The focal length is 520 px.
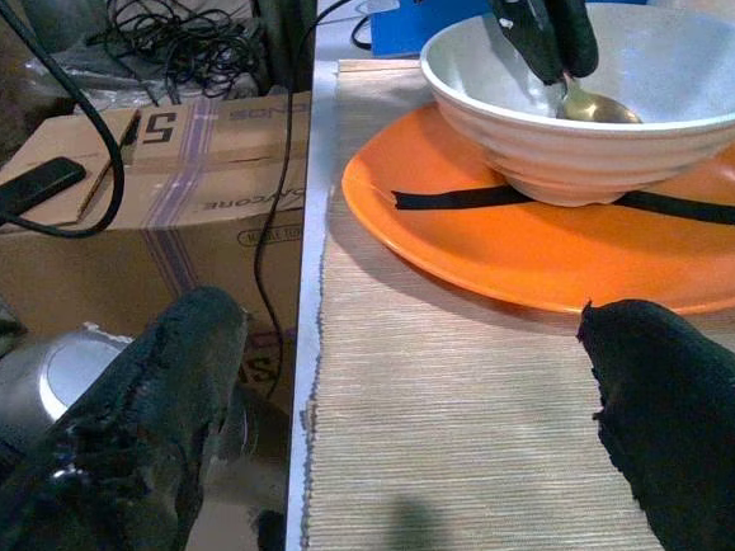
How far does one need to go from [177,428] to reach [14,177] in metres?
0.806

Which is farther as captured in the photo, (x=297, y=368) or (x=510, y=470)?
(x=297, y=368)

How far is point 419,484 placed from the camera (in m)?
0.159

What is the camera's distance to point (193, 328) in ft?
0.266

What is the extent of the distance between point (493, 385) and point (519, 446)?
0.080 feet

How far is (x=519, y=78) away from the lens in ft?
0.934

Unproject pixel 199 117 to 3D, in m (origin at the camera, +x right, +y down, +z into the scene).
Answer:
(-0.260, -0.245, 0.798)

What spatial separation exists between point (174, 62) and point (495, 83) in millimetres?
1074

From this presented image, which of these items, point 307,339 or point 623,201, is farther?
point 623,201

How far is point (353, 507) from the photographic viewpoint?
15.7 centimetres

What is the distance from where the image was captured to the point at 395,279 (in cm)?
22.8

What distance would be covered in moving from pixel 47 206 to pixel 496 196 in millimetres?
613

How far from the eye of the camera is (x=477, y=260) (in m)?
0.222

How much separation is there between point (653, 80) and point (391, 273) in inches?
7.12

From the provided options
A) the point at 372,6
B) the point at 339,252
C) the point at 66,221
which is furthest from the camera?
the point at 66,221

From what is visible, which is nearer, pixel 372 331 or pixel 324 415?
pixel 324 415

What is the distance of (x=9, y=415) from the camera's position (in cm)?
29.1

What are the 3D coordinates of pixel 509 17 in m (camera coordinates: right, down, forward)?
(0.072, -0.131, 0.256)

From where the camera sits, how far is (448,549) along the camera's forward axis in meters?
0.145

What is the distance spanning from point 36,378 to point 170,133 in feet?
1.831

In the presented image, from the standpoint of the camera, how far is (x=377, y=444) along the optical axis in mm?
170

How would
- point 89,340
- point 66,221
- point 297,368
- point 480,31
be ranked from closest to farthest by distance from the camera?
point 297,368
point 480,31
point 89,340
point 66,221

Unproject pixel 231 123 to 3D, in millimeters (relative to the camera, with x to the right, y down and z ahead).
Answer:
(-203, -227, 769)
